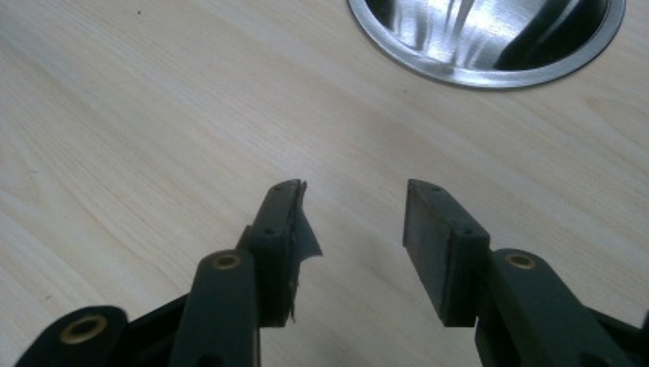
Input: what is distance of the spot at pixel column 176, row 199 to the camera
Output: Its depth is about 15.5 cm.
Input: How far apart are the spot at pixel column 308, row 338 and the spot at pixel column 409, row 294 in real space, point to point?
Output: The distance is about 4.5 cm.
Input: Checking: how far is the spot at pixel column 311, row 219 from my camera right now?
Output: Approximately 14.9 cm.
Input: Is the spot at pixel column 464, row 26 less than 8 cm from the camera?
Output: No.
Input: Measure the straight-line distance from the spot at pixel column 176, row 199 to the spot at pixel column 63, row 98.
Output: The distance is about 9.0 cm.
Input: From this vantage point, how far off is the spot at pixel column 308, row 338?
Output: It's roughly 13.4 cm from the lens.
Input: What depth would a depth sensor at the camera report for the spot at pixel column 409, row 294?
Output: Roughly 13.7 cm from the viewpoint.
